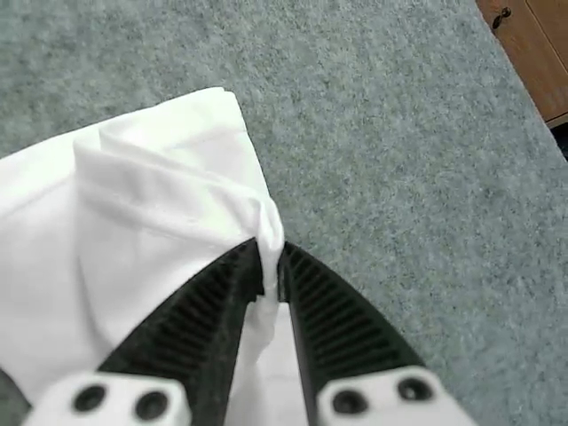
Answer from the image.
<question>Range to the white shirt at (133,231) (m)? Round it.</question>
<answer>Looks like 0.16 m.</answer>
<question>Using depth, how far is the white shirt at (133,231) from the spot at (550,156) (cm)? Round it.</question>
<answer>They're about 25 cm apart.</answer>
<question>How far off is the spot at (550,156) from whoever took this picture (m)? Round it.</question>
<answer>Somewhere near 0.26 m.</answer>
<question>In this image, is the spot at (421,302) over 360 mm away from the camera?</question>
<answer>No.</answer>
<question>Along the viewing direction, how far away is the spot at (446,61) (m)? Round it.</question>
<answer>0.24 m or so.</answer>
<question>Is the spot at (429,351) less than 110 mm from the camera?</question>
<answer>No.</answer>
